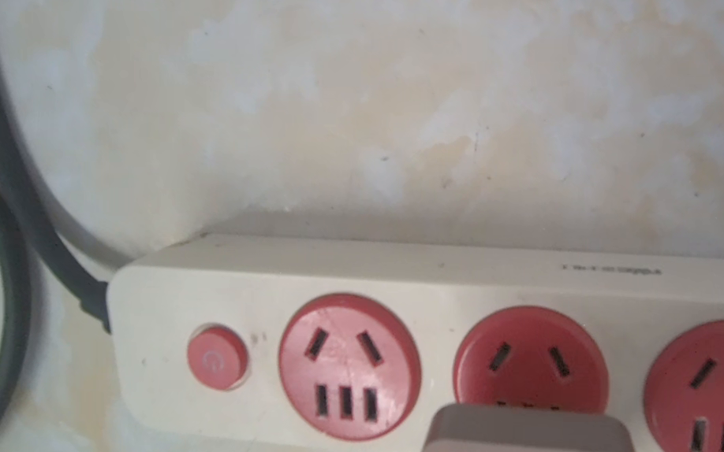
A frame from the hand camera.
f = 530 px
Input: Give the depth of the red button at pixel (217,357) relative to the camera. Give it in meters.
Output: Approx. 0.152 meters.
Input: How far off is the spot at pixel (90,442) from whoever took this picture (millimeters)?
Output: Approx. 220 millimeters.
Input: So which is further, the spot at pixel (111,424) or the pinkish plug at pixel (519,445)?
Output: The spot at pixel (111,424).
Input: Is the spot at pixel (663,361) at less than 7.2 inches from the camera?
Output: Yes.
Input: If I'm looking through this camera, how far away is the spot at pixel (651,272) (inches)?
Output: Approx. 4.7 inches.
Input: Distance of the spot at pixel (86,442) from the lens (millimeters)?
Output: Approx. 221 millimeters.
